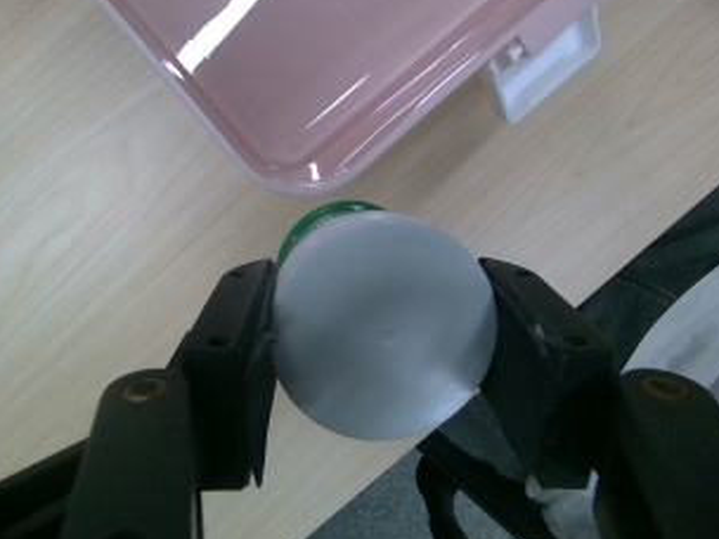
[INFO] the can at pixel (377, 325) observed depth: 9.0 cm
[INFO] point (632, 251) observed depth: 34.0 cm
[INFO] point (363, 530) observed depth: 113.9 cm
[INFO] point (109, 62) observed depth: 24.9 cm
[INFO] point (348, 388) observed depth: 9.2 cm
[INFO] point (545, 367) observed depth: 7.6 cm
